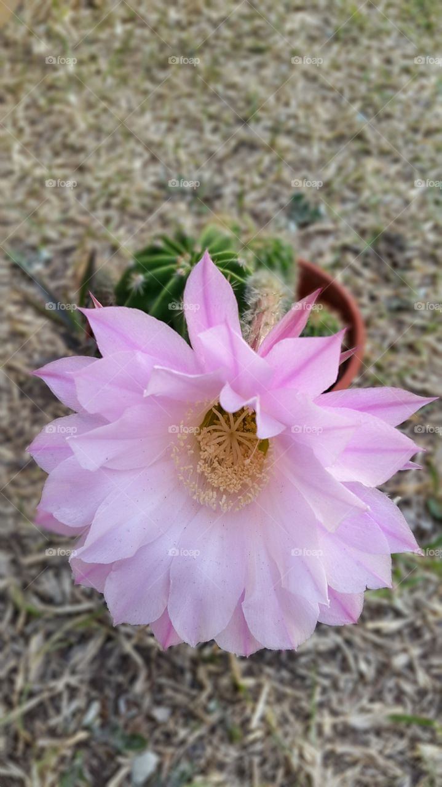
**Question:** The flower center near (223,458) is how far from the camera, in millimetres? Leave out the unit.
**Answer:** 304

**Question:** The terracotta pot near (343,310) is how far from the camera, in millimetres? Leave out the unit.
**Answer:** 438

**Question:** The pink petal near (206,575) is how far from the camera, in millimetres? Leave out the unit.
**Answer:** 269

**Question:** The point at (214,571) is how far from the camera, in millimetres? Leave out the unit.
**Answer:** 270

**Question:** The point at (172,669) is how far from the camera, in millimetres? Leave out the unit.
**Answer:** 401

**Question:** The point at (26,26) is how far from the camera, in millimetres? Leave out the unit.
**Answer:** 544

